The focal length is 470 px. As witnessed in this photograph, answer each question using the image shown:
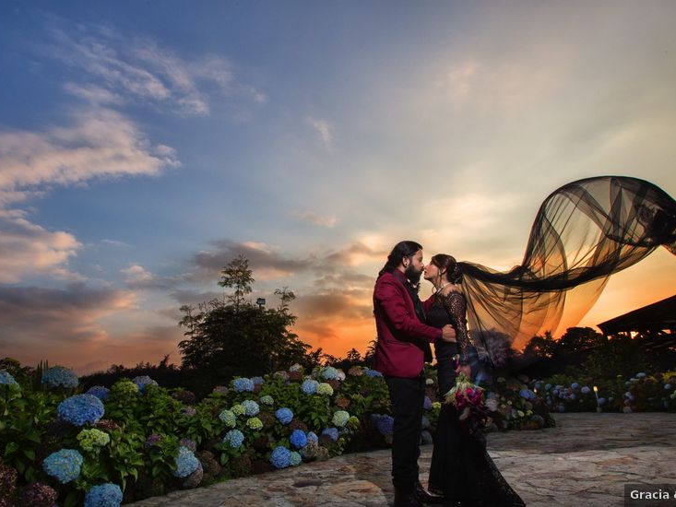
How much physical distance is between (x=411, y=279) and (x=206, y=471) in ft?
10.1

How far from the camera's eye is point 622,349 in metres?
13.1

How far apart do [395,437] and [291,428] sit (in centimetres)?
268

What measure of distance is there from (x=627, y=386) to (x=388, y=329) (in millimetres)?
10604

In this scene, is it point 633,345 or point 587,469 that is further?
point 633,345

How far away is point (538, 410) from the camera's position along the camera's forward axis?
344 inches

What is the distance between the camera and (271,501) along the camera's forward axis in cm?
409

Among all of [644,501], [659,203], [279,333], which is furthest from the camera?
[279,333]

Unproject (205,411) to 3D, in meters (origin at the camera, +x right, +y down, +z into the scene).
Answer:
(-1.54, 1.83, 5.41)

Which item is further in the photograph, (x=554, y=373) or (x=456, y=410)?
(x=554, y=373)

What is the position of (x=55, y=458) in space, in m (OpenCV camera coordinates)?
(-2.14, 1.56, 3.53)

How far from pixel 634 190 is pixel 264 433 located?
18.7 ft

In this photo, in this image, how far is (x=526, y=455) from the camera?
18.7 ft

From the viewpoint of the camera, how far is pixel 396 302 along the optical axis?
3.63 metres

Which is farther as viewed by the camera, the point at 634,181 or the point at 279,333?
the point at 279,333

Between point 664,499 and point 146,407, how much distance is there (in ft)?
15.2

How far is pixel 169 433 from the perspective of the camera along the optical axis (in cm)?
491

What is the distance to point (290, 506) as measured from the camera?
3880mm

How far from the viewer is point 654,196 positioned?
6245 millimetres

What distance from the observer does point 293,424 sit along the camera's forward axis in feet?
19.7

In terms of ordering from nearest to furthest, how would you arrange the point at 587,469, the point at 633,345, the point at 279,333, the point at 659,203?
1. the point at 587,469
2. the point at 659,203
3. the point at 633,345
4. the point at 279,333

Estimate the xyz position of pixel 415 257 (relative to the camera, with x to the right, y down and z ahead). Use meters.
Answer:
(0.64, 0.04, 3.90)

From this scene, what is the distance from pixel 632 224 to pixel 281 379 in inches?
205
